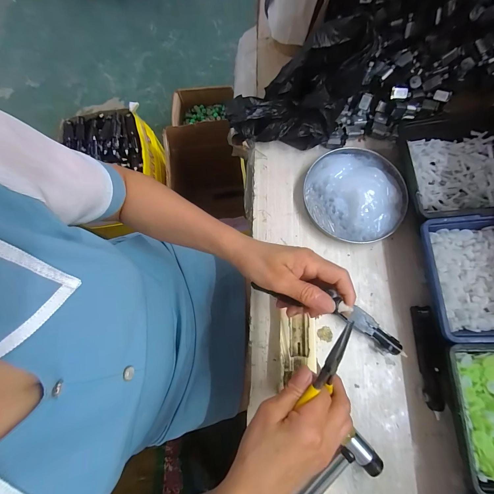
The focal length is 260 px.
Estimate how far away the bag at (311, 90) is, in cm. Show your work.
Endpoints: (233, 141), (374, 22)
Real size ≈ 24.9 cm
Size in pixels = √((374 - 233)² + (141 - 22)²) = 185 px
Depth = focal length × real size / size in pixels = 260 × 24.9 / 185 = 35.0 cm
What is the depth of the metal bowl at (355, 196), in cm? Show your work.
Endpoints: (302, 195), (408, 195)
Real size ≈ 15.2 cm
Size in pixels = 408 - 302 = 106 px
Depth = focal length × real size / size in pixels = 260 × 15.2 / 106 = 37.3 cm
